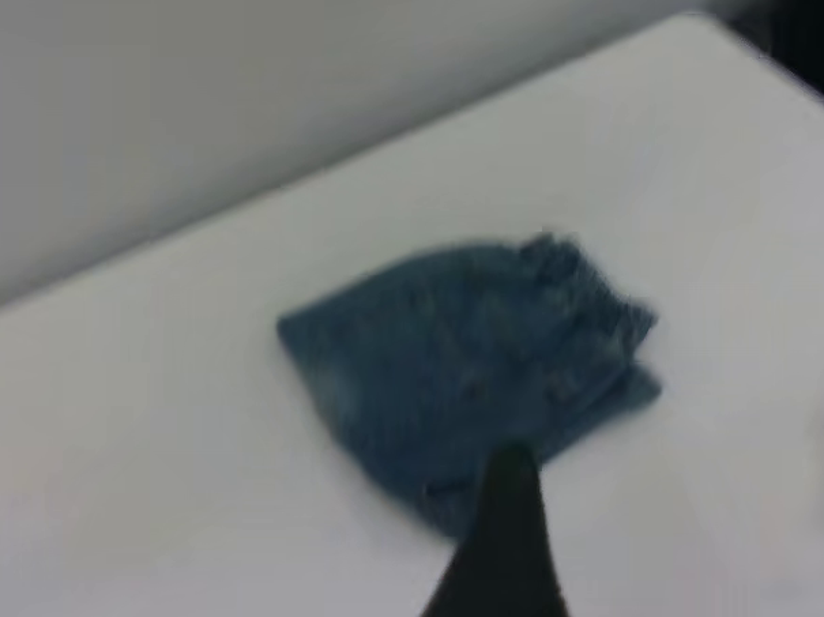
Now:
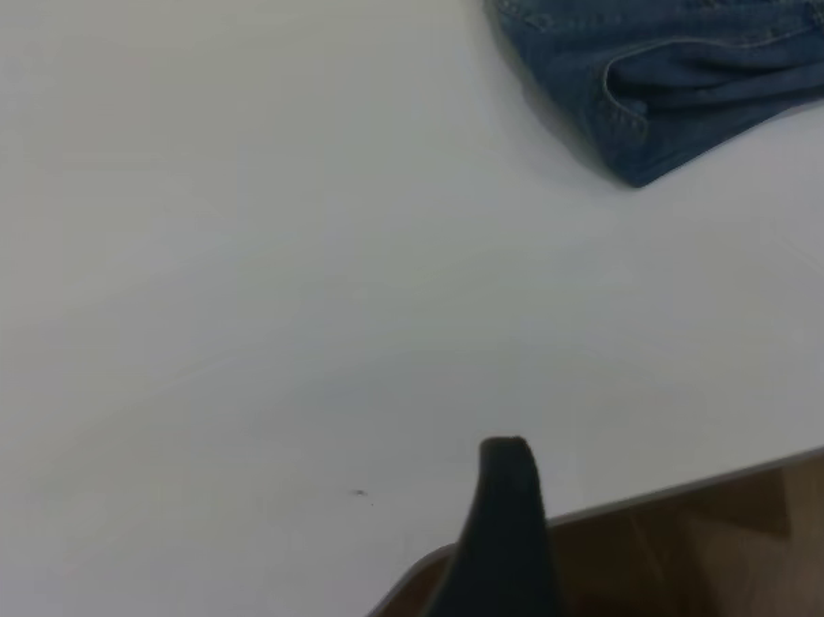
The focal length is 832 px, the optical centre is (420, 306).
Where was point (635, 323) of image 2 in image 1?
out of view
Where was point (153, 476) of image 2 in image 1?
out of view
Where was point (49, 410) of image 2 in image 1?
out of view
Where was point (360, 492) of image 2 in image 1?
out of view
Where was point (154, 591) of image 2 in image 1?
out of view
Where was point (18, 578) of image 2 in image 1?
out of view
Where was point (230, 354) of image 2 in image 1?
out of view
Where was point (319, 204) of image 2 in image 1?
out of view
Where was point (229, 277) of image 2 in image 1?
out of view
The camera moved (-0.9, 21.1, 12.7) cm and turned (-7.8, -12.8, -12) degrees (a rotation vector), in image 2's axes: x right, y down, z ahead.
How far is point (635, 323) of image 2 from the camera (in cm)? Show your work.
Match in image 1: out of view, so can't triangulate
Estimated depth: about 43.9 cm
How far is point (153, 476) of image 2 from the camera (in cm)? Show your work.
Match in image 1: out of view, so can't triangulate
Estimated depth: about 40.2 cm
